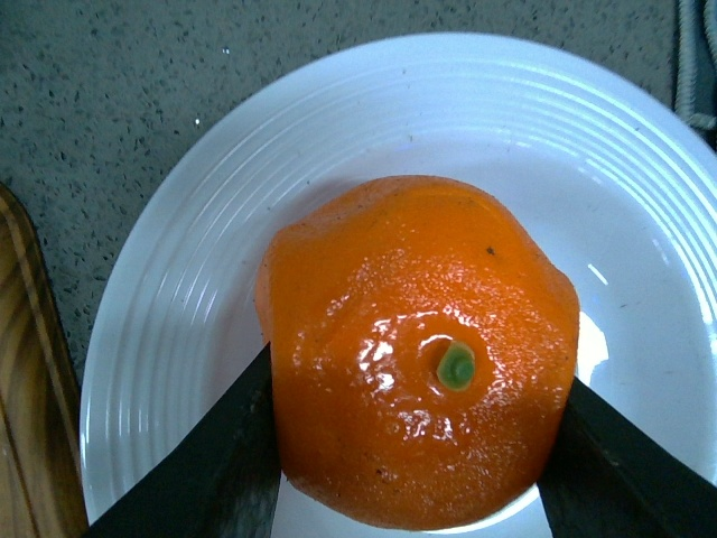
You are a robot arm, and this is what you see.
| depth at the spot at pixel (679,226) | 15.1 centimetres. |
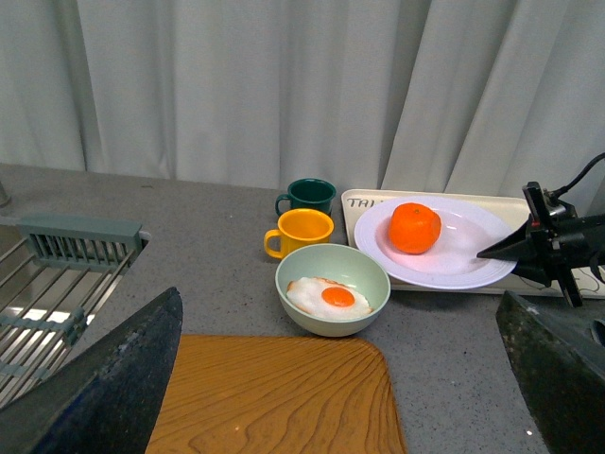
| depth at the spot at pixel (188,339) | 41.2 centimetres. |
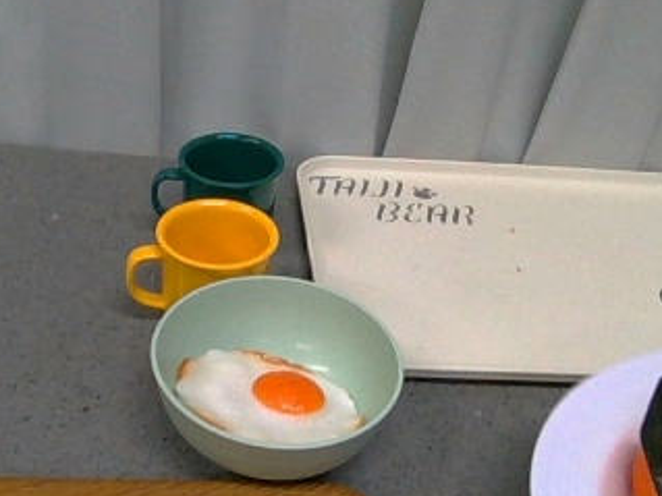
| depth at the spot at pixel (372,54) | 68.2 centimetres. |
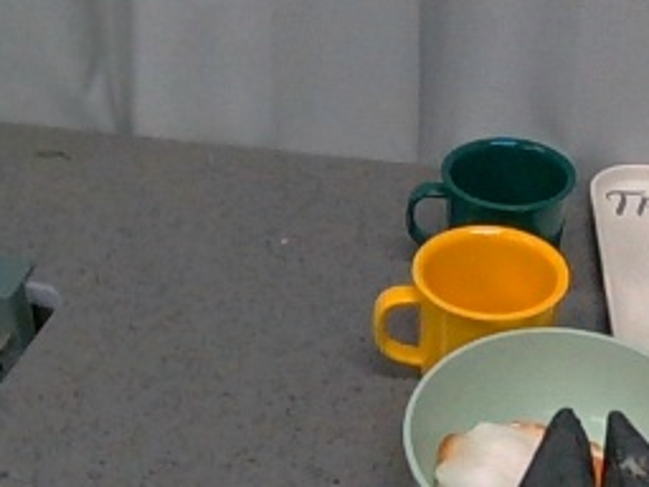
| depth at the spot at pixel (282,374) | 53.1 centimetres. |
